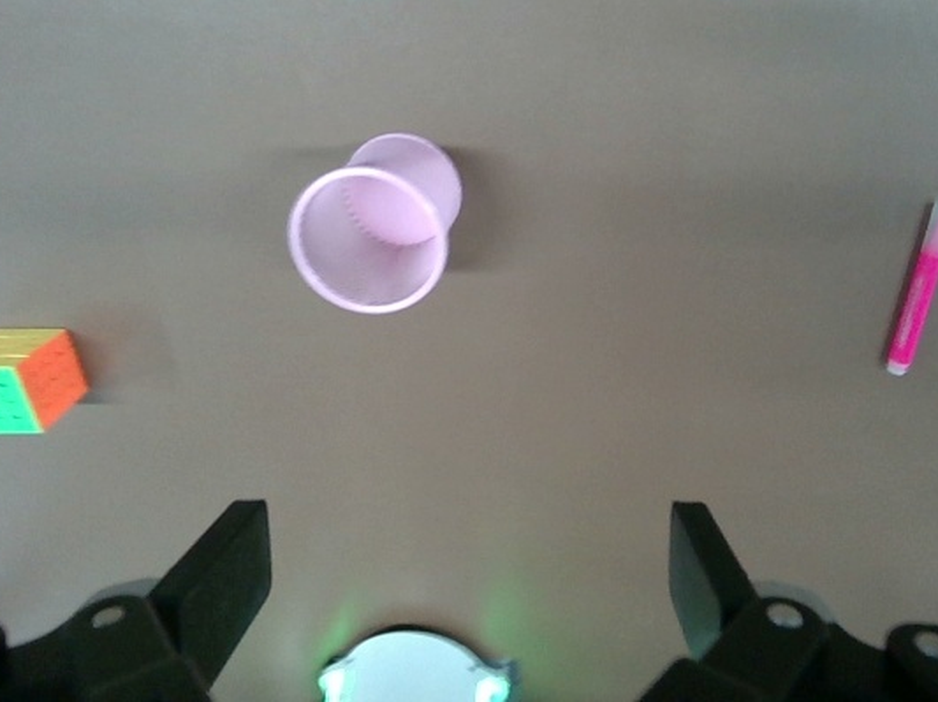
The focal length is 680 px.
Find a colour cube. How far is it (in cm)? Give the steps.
Pixel: (16, 379)
Opposite edges: (15, 329), (18, 433)
Span in the image = √((18 - 15)² + (433 - 329)²) = 104 px
True span ≈ 8.2 cm
Depth = focal length × true span / span in the image = 680 × 8.2 / 104 = 53.6 cm
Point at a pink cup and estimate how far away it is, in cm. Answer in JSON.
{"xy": [372, 226], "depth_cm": 47.9}
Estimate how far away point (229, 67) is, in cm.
44.6
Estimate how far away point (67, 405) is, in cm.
53.9
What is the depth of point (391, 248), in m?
0.48
